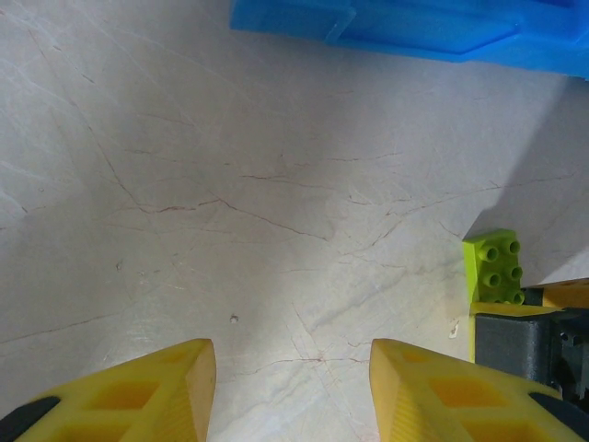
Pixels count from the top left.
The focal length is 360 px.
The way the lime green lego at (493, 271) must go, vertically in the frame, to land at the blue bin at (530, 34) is up.
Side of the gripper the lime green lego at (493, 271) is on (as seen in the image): right
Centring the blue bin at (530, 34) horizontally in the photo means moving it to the left.
